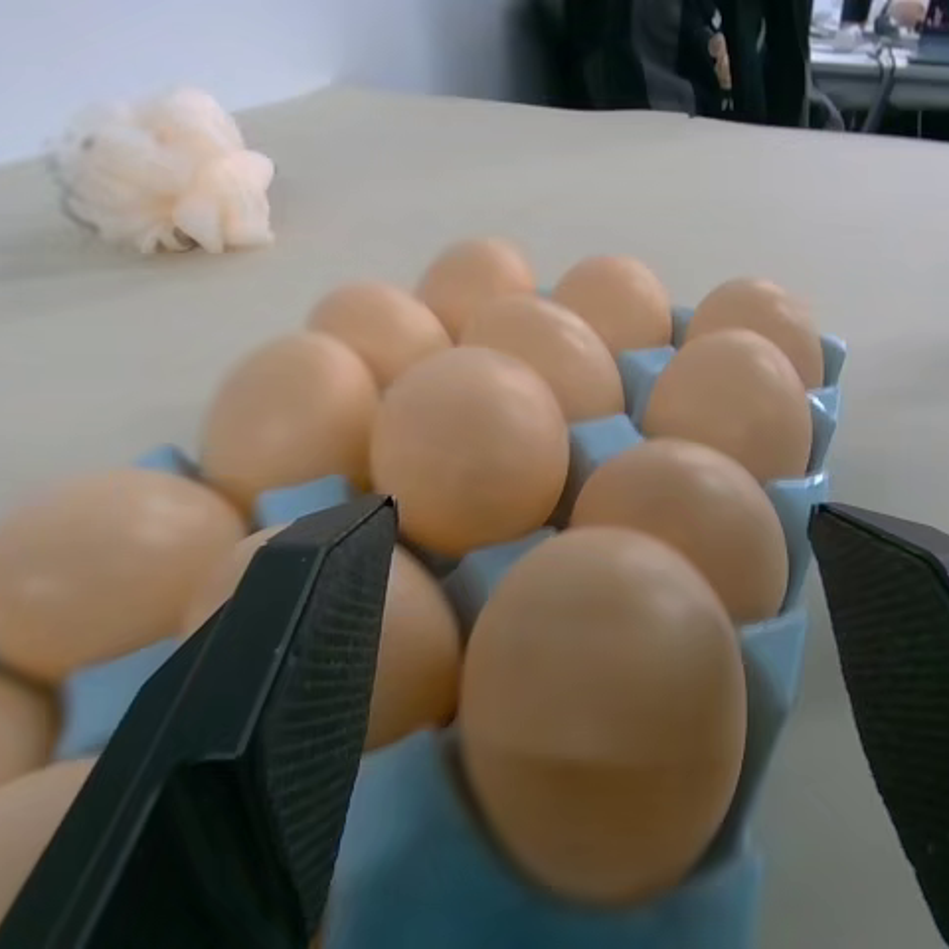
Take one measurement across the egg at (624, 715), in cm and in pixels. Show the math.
Actual size: about 3.8 cm
Edge pixels: (459, 715), (746, 715)
Size in pixels = 746 - 459 = 287 px
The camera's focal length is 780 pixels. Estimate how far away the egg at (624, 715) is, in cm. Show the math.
Depth = focal length * actual size / size in pixels = 780 * 3.8 / 287 = 10.3 cm
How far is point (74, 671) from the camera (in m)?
0.129
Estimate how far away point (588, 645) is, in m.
0.100
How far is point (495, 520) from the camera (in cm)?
15.1
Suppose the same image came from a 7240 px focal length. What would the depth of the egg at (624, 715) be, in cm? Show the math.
Depth = focal length * actual size / size in pixels = 7240 * 3.8 / 287 = 95.9 cm
